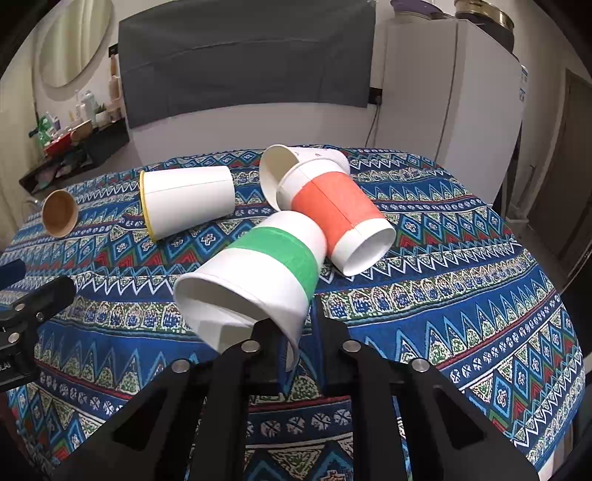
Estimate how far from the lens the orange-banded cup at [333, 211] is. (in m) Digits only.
0.162

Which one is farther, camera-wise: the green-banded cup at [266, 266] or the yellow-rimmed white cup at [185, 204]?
yellow-rimmed white cup

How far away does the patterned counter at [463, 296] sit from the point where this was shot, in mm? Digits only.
168

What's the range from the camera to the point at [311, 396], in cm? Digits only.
11.6

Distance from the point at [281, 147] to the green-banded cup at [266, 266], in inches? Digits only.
6.0

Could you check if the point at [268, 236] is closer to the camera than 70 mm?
No

